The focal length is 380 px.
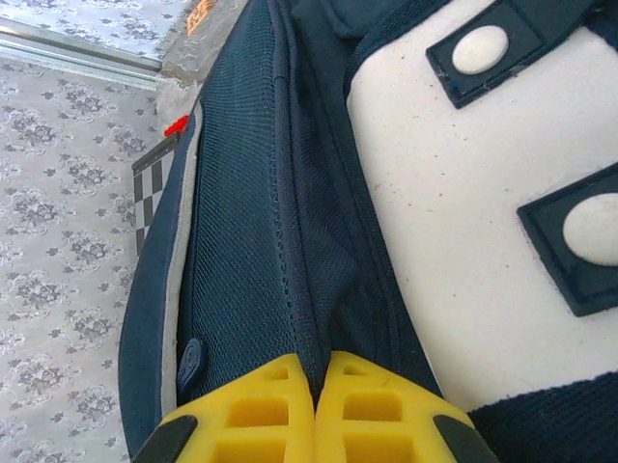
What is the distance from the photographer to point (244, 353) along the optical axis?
0.349 feet

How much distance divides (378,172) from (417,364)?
0.058 metres

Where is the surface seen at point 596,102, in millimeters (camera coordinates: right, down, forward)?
(64, -29, 84)

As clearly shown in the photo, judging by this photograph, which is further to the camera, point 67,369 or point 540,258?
point 67,369

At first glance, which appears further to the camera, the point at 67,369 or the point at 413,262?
the point at 67,369

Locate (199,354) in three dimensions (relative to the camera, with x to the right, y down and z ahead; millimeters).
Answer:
(-34, 38, 115)

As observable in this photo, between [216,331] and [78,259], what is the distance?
530 mm

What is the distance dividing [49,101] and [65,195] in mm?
139

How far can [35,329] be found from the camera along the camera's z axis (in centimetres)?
50.5

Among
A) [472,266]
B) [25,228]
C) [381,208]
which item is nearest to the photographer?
[472,266]

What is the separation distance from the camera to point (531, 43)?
0.305ft

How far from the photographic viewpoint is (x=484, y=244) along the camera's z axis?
96mm

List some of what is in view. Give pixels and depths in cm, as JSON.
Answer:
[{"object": "navy fabric", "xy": [241, 222], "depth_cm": 12.1}]

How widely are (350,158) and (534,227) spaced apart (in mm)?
60

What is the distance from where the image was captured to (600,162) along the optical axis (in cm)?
8.2

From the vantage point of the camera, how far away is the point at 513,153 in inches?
3.72

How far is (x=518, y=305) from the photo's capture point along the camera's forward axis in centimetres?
8.9

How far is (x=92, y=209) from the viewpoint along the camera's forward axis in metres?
0.565
